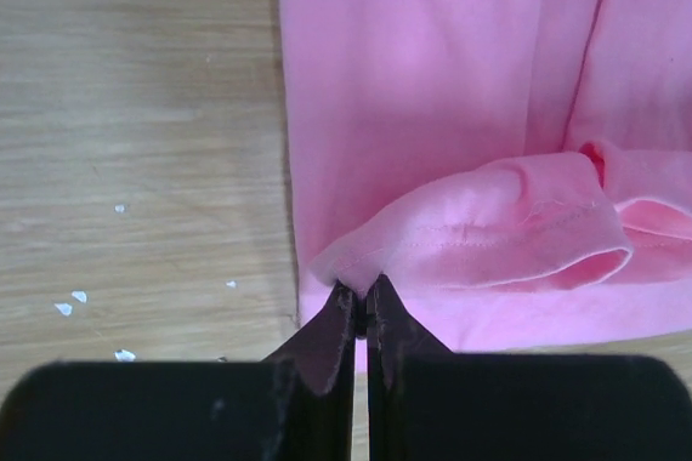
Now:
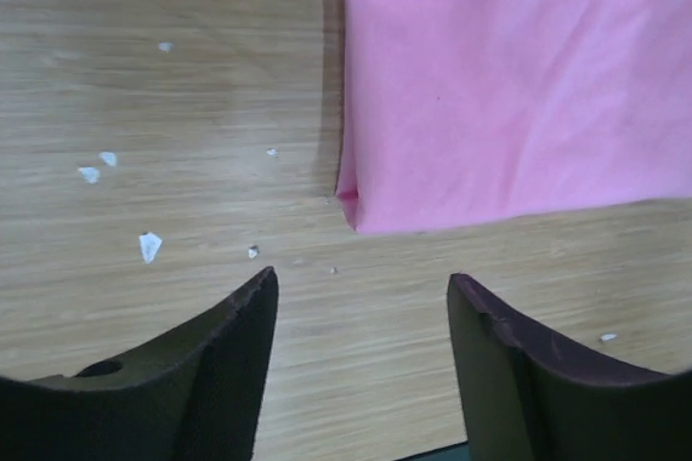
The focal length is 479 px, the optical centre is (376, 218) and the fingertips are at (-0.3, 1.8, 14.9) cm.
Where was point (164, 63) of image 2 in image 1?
[121, 221]
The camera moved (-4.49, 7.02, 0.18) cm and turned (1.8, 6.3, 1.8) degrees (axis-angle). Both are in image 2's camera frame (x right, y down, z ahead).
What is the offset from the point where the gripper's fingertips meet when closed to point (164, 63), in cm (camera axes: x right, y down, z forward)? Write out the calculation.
Same point in image 1: (121, 221)
Lens distortion: small
Without the rotation = (121, 221) rotated by (-1.8, -6.3, -1.8) degrees = (49, 246)
Shift in y = 246 - 63 = 183 px
Pixels from centre = 246 - 218 = 28 px
Depth = (focal length * move down - pixels from centre * move ahead) / shift = (479 * 7.02 - 28 * 0.18) / 183 = (3362.58 - 5.04) / 183 = 3357.54 / 183 = 18.3 cm
Right of the camera = (x - centre x) * depth / focal length = (164 - 376) * 18.3 / 479 = -8.1 cm
Down from the camera = (y - centre y) * depth / focal length = (63 - 218) * 18.3 / 479 = -5.9 cm
From the fingertips = (right, down, depth) - fingertips = (-8.1, -5.9, 18.3) - (-0.3, 1.8, 14.9) = (-7.8, -7.7, 3.4) cm
Is that point where the fingertips would close? no
